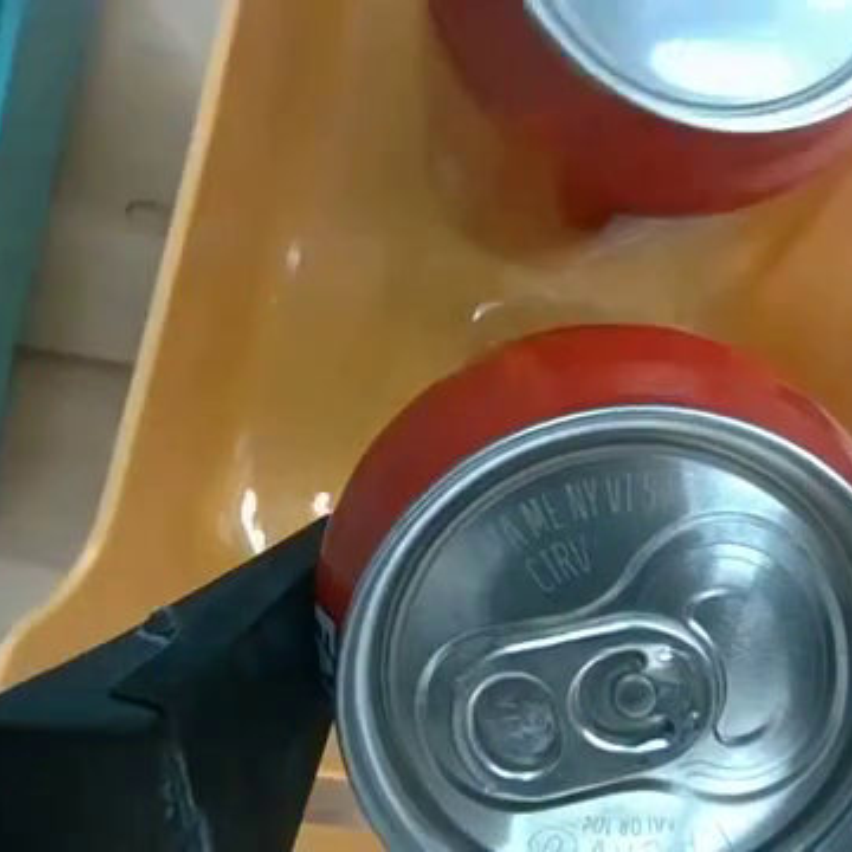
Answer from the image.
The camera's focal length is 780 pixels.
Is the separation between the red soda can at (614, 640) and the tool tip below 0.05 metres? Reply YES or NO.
YES.
